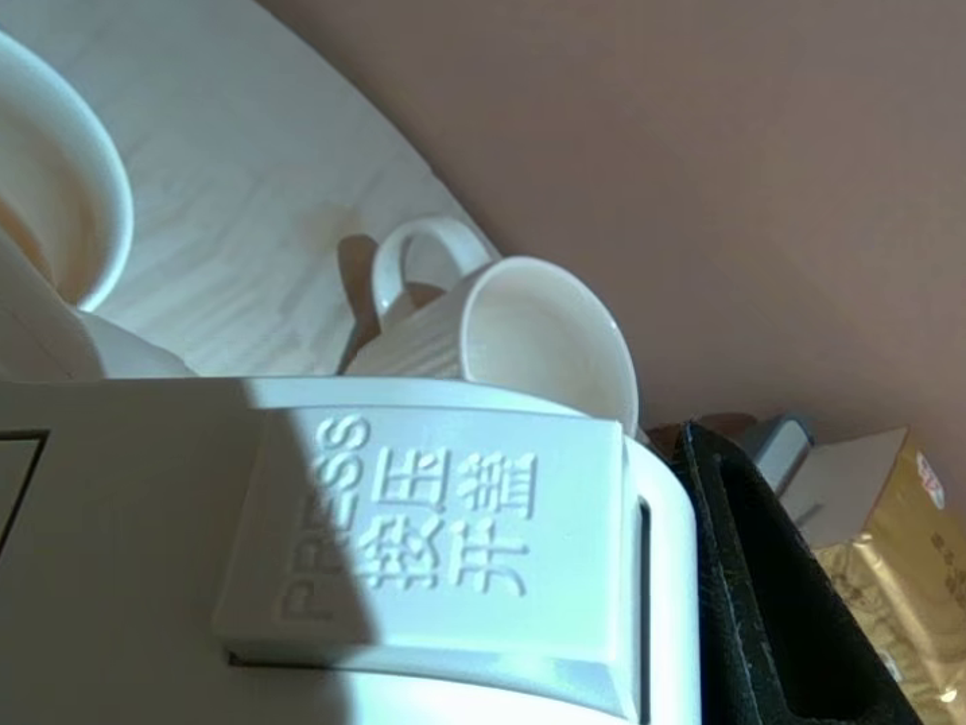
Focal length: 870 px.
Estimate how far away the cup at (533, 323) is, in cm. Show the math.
True span ≈ 11.1 cm
Opposite edges: (371, 290), (626, 343)
Span in pixels = sqrt((626 - 371)^2 + (343 - 290)^2) = 260 px
Depth = focal length * true span / span in pixels = 870 * 11.1 / 260 = 37.1 cm
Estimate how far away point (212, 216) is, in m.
0.36
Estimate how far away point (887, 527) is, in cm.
38.1
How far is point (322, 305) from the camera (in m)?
0.38
